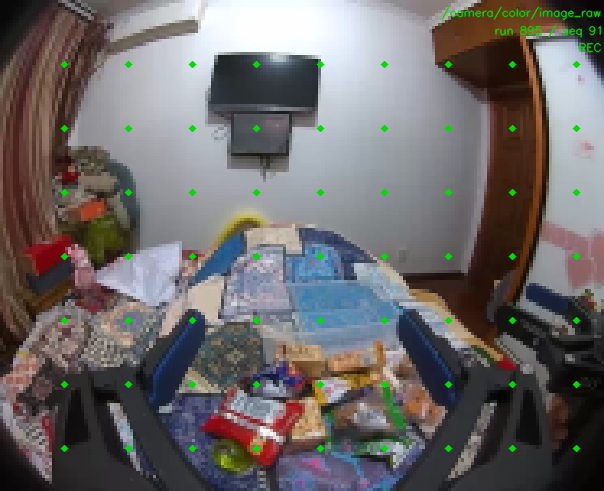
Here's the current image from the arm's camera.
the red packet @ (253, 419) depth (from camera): 21.9cm
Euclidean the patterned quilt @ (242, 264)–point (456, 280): 230.3cm
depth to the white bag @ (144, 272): 84.1cm
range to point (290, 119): 136.1cm
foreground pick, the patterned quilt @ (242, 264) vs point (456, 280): the patterned quilt @ (242, 264)
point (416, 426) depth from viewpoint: 22.0cm
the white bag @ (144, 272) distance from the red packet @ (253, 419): 89.4cm
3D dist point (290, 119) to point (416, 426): 158.1cm
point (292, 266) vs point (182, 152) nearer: point (292, 266)
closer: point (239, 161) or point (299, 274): point (299, 274)
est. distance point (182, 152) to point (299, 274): 131.2cm
